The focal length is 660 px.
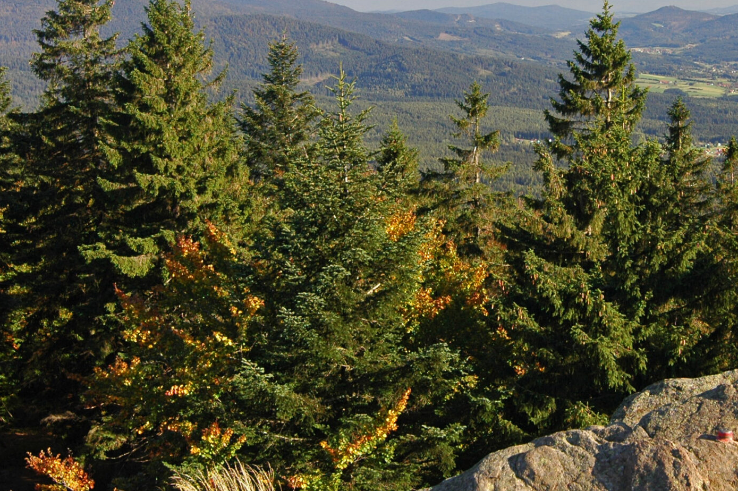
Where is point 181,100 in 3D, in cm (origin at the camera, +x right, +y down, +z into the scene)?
(-577, -463, 2178)

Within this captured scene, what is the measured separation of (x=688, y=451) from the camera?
243 inches

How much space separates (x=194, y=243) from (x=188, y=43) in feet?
23.1

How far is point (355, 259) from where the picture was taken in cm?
1256

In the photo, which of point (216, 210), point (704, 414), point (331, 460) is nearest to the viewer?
point (704, 414)

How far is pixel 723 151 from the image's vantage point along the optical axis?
2690cm

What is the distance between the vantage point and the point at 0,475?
91.2ft

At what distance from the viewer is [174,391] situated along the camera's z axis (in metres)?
15.4

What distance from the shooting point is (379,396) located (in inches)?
509

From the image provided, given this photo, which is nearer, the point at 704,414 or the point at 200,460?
the point at 704,414

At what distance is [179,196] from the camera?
20878 millimetres

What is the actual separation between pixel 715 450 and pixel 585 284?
7036 mm

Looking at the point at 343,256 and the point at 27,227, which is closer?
the point at 343,256

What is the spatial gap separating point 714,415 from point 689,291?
8295 millimetres

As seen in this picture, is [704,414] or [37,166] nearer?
[704,414]

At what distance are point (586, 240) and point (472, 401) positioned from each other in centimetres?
484

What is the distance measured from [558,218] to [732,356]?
4957mm

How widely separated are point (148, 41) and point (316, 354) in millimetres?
14302

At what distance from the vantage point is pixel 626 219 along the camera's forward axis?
47.5 ft

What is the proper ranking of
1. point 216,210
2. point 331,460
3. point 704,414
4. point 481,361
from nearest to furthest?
point 704,414, point 331,460, point 481,361, point 216,210

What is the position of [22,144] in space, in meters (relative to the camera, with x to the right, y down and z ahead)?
(-11.42, -3.49, 24.16)

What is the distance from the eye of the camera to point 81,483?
16463 millimetres

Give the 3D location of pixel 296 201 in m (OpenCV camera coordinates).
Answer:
(-1.40, -0.92, 13.72)
